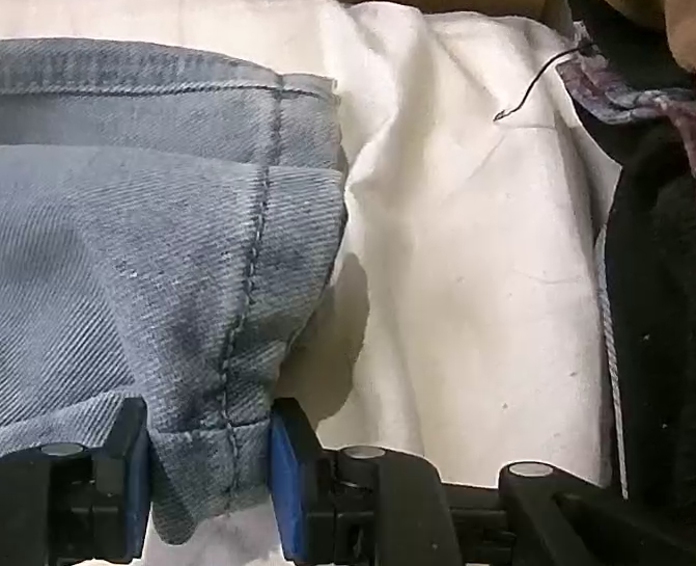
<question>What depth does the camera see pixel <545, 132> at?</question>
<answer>22 cm, roughly.</answer>
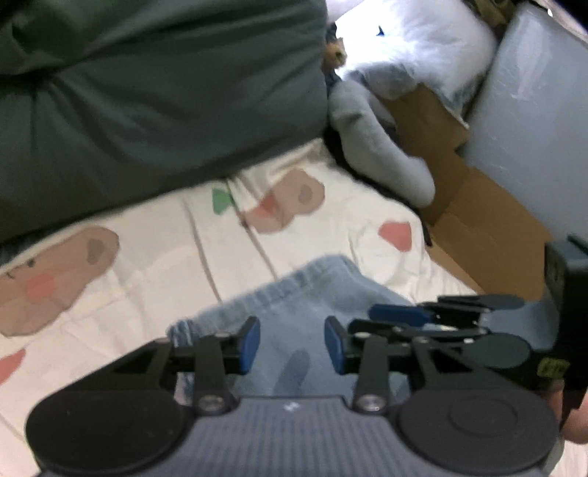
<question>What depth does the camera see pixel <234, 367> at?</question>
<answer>9 cm, roughly.</answer>
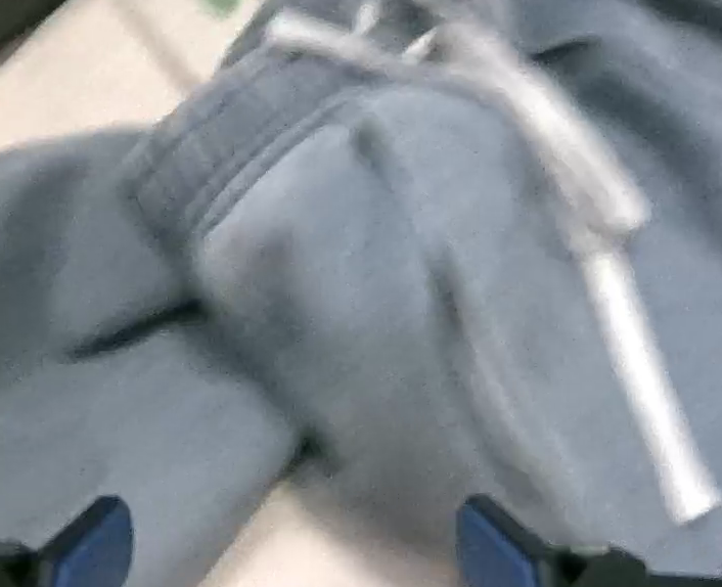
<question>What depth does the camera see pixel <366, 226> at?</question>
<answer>21 cm, roughly.</answer>
